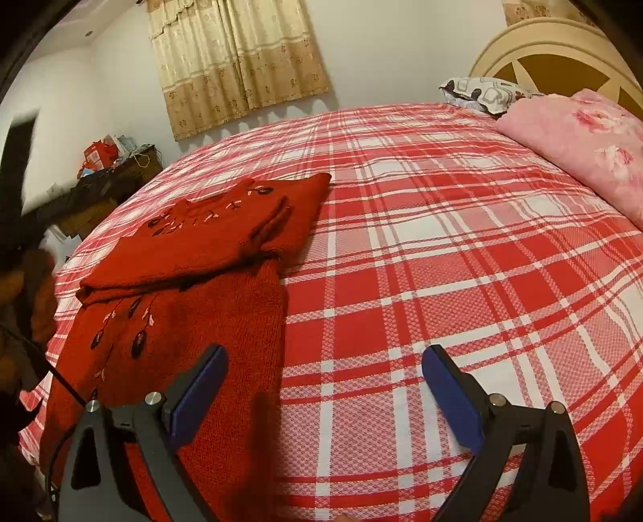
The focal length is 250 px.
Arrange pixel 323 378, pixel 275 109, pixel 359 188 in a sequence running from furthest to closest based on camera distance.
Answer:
pixel 275 109, pixel 359 188, pixel 323 378

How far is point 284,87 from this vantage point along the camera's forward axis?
1.561 metres

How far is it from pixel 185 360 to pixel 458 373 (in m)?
0.170

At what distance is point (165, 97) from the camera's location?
4.868ft

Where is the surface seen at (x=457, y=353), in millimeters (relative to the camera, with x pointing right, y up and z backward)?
(73, -42, -116)

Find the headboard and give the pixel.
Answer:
[522,43]

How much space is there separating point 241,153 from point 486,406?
2.573 ft

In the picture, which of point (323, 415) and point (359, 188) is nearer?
point (323, 415)

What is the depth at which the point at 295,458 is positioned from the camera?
10.0cm

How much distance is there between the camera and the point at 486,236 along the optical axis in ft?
0.588

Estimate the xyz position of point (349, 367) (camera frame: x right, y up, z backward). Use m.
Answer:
(0.014, -0.050, -0.130)

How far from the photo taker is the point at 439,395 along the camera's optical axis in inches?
3.41

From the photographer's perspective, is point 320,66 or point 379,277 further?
point 320,66

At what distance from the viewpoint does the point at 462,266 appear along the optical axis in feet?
0.532

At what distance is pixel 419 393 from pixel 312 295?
0.337 feet

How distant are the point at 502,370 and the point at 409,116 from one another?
823mm

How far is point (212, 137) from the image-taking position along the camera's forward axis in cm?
188.8

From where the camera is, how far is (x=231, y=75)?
141.9 centimetres
